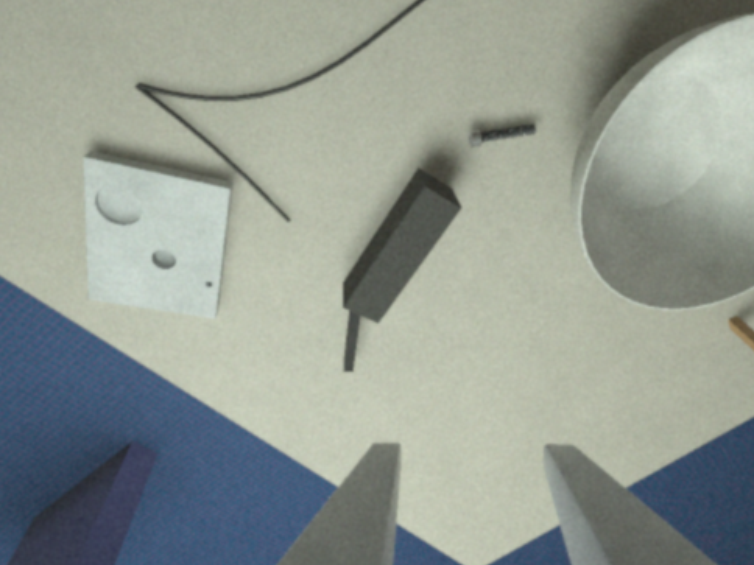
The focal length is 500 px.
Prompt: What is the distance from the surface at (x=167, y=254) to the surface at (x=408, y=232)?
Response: About 22.7 cm.

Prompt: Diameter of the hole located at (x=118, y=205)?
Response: About 3.6 cm.

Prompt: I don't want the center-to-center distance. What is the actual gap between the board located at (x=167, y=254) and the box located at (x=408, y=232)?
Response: About 11.5 cm.

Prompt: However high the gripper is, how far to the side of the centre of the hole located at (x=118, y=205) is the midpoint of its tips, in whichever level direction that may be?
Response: About 23.6 cm.

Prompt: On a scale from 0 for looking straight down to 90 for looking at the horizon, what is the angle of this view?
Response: About 31°.

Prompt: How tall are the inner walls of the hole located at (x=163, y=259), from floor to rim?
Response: About 1.0 cm.

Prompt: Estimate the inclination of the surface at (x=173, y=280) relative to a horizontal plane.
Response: About 0°.

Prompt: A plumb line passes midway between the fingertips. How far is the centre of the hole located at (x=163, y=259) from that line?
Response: About 23.8 cm.

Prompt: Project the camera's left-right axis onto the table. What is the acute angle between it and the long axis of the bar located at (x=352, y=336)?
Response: About 83°.

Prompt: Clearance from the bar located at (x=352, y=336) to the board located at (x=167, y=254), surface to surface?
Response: About 12.6 cm.

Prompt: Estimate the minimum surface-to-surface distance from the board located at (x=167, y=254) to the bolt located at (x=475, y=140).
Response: About 21.3 cm.

